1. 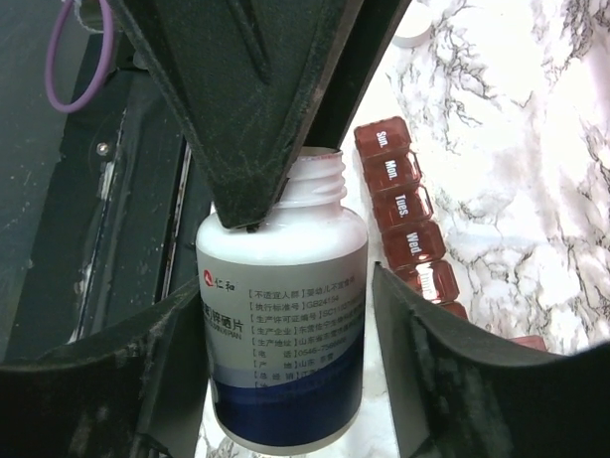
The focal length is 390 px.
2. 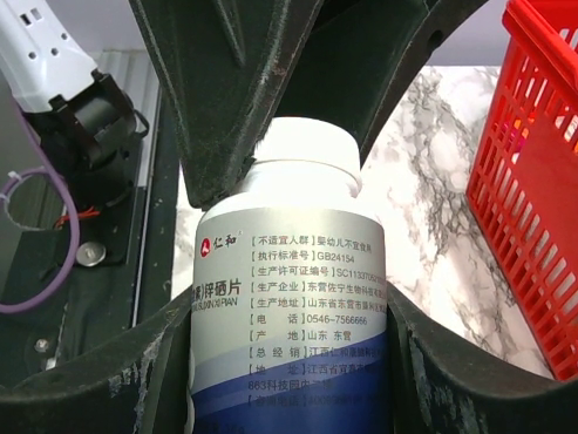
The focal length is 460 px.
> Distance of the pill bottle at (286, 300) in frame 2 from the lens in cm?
~9.6 centimeters
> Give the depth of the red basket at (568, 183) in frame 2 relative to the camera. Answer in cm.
~35.6 centimeters
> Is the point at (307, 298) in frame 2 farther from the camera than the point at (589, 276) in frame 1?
nope
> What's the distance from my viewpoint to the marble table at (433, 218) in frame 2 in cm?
~54.2 centimeters
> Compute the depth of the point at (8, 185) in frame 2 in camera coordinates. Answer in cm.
~54.3 centimeters
